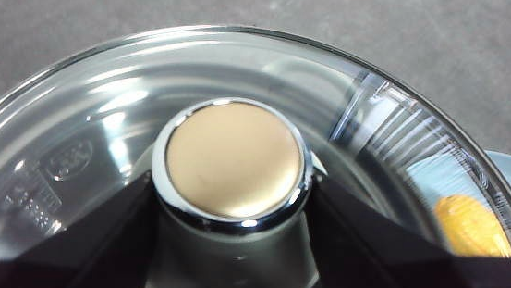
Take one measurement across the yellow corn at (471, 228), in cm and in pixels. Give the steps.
Physical size ≈ 2.1 cm
Endpoints: (446, 239), (496, 218)
Size in pixels = √((496 - 446)² + (239 - 218)²) = 54 px
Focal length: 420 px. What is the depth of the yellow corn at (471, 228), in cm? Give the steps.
Depth = focal length × physical size / size in pixels = 420 × 2.1 / 54 = 16.3 cm
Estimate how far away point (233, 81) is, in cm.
21.1
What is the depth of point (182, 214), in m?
0.096
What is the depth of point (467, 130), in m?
0.390
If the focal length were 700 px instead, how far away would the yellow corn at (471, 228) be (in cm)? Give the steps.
Depth = focal length × physical size / size in pixels = 700 × 2.1 / 54 = 27.2 cm
